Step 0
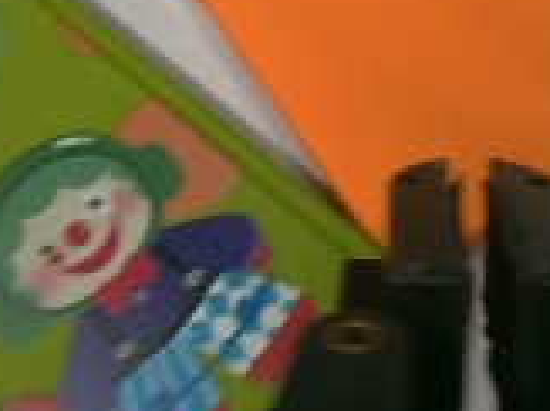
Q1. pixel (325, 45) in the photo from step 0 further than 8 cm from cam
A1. Yes.

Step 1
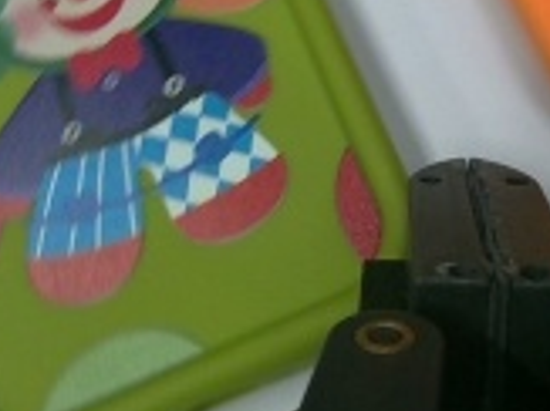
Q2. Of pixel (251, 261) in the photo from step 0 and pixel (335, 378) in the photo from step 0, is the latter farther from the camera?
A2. No.

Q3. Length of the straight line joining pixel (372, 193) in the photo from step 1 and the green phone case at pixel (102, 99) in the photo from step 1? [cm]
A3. 4.9 cm.

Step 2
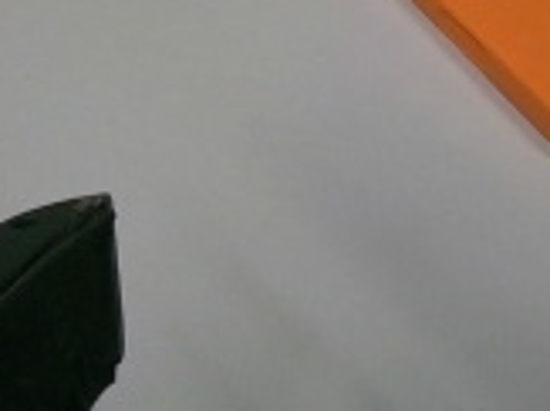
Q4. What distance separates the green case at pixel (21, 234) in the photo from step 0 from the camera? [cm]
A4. 16.1 cm.

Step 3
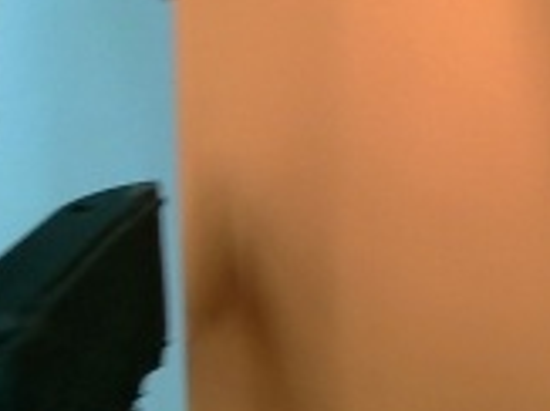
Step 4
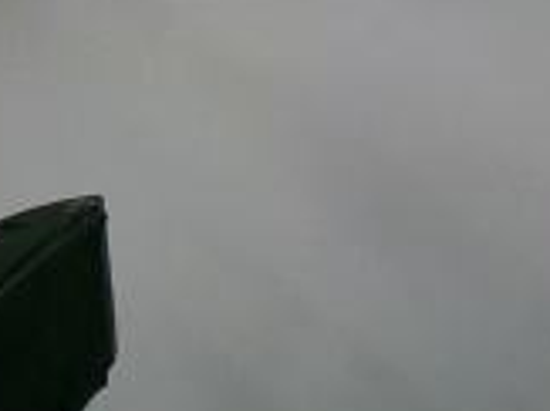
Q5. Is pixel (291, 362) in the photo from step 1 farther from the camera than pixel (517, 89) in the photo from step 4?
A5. No.

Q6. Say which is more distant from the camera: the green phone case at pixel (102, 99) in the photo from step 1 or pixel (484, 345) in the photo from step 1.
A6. The green phone case at pixel (102, 99) in the photo from step 1.

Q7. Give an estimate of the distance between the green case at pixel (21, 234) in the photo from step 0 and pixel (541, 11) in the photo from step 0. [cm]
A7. 11.8 cm.

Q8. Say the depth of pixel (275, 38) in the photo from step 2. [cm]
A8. 21.6 cm.

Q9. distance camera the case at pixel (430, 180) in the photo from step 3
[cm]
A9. 9.7 cm.

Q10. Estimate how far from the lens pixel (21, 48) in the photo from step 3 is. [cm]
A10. 22.3 cm.

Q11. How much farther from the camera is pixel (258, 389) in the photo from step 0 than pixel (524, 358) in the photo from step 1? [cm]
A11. 6.7 cm.

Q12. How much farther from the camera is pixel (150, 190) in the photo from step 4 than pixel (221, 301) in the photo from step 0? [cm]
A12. 3.2 cm.

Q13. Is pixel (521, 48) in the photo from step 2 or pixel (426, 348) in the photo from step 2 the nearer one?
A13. Pixel (426, 348) in the photo from step 2.

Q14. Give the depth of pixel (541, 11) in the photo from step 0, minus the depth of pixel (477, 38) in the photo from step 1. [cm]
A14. 2.8 cm.

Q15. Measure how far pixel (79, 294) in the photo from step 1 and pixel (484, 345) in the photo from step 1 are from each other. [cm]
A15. 7.1 cm.

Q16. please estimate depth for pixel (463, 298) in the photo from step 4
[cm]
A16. 14.6 cm.

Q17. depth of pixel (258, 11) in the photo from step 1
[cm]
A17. 12.3 cm.

